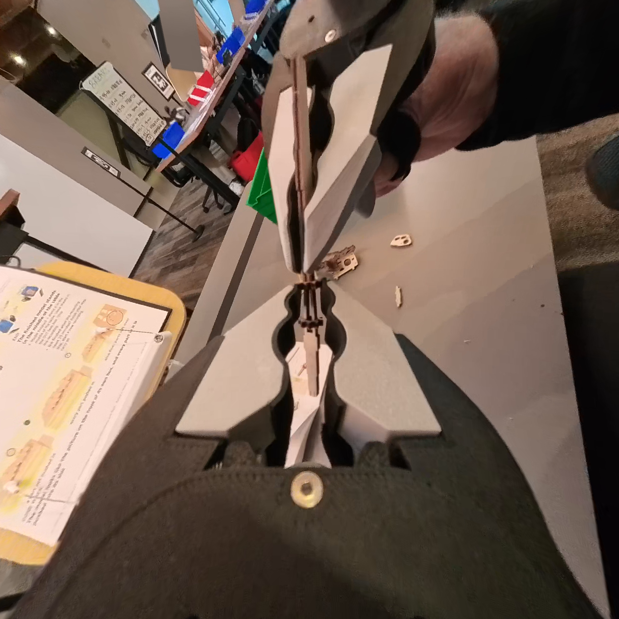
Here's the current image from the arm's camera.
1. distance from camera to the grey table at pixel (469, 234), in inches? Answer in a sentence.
In camera coordinates, the grey table at pixel (469, 234) has a depth of 13.2 in.
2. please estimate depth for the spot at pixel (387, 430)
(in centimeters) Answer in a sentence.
From the lens, the spot at pixel (387, 430) is about 6.3 cm away.
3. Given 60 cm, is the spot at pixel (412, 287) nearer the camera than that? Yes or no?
Yes.
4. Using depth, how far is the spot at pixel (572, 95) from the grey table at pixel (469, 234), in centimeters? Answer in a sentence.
The distance separating the spot at pixel (572, 95) and the grey table at pixel (469, 234) is roughly 17.4 cm.
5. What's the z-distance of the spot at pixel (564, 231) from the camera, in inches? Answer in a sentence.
Looking through the camera, the spot at pixel (564, 231) is about 33.9 in away.
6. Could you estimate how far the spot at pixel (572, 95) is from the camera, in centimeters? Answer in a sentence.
The spot at pixel (572, 95) appears at a camera distance of 17.1 cm.
